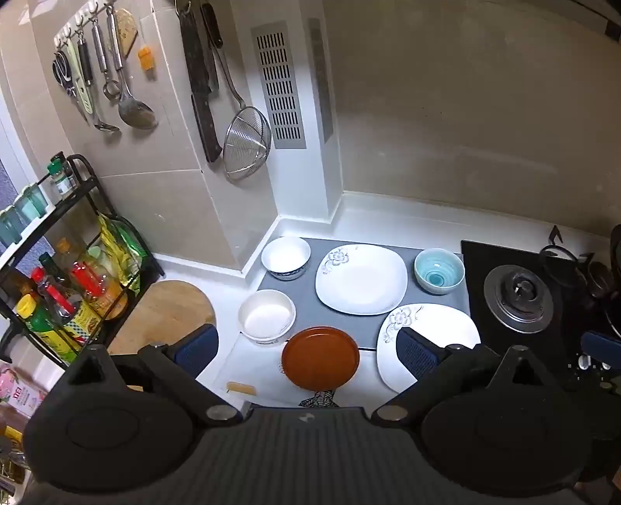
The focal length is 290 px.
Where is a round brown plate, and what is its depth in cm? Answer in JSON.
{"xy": [322, 356], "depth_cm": 55.3}
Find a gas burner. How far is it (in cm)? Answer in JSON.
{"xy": [518, 297], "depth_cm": 53.5}
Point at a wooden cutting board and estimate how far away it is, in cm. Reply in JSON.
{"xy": [171, 309], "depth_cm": 68.3}
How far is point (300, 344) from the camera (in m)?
0.577
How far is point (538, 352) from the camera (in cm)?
46.8
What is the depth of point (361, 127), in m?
0.700
